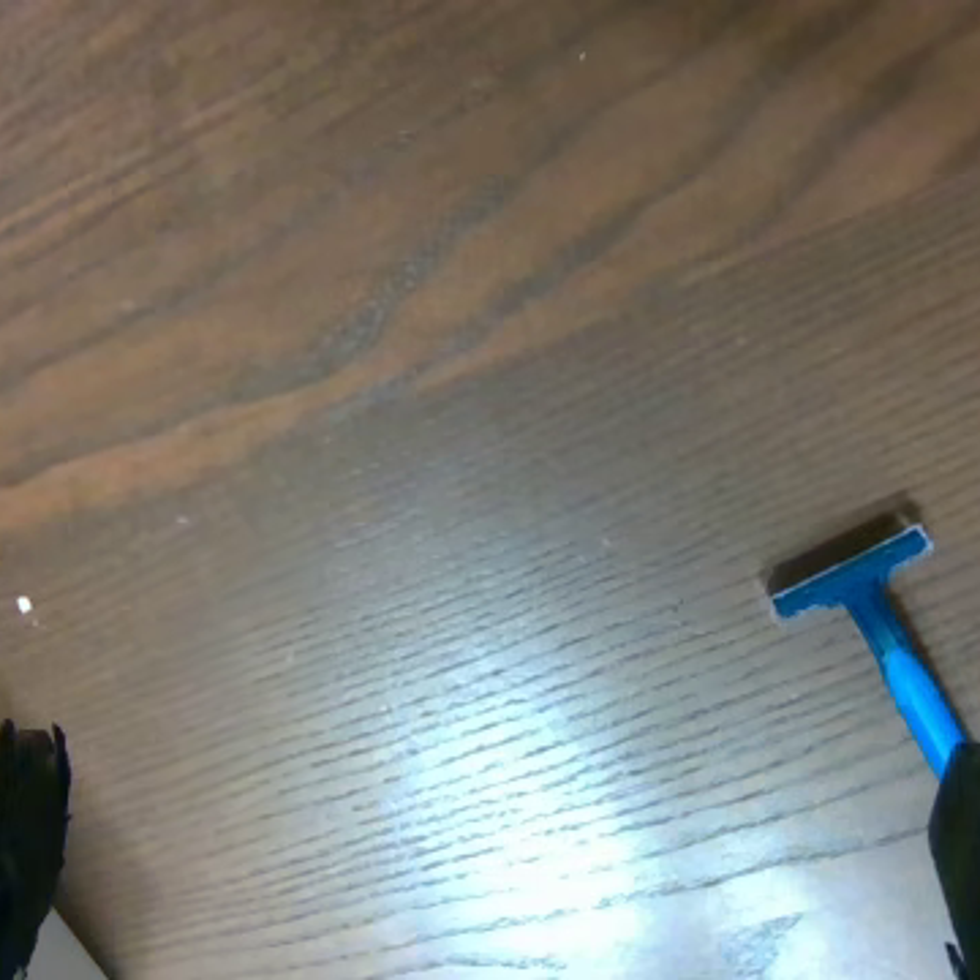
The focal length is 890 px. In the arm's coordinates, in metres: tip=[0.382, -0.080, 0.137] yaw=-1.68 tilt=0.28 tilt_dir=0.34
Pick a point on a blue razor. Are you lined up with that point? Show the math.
Blue razor: pixel (839, 575)
Where the gripper would land: (564, 517)
Gap right in the image ≈ 0.071 m
Gap up in the image ≈ -0.011 m
Image right, in the arm's axes = (cos(yaw), sin(yaw)) = (cos(-1.68), sin(-1.68)) = (-0.109, -0.994)
Image up, in the arm's axes = (-sin(yaw), cos(yaw)) = (0.994, -0.109)
Move = gap right * image right + gap up * image up = 0.071 * (-0.109, -0.994) + (-0.011) * (0.994, -0.109) = (-0.019, -0.069) m
New position = tip + move = (0.382, -0.080) + (-0.019, -0.069) = (0.363, -0.149) m
Length of the move = sqrt((-0.019)^2 + (-0.069)^2) = 0.072 m
Lined up (within 0.02 m)? 0.072 >= 0.02, so no
